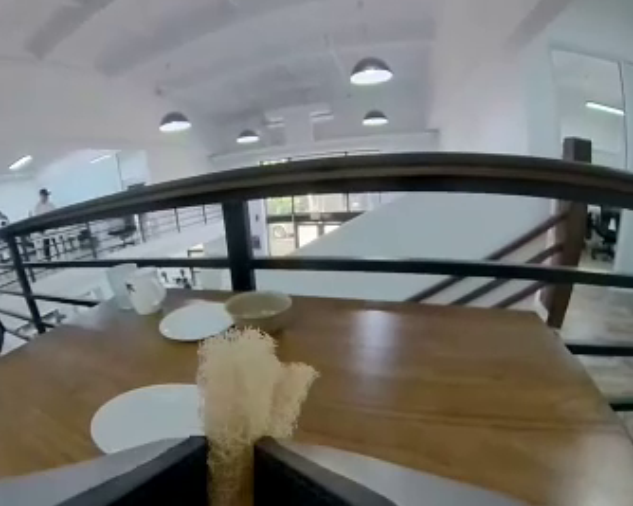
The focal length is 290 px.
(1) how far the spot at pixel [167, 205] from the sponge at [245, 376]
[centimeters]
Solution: 75.0 cm
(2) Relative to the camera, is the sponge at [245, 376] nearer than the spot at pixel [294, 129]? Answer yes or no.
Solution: yes
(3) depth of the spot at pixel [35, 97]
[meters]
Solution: 2.537 m
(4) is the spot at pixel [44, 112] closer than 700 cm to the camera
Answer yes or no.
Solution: yes
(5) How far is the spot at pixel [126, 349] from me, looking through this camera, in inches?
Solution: 15.9 in
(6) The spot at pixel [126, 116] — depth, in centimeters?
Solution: 369.3 cm
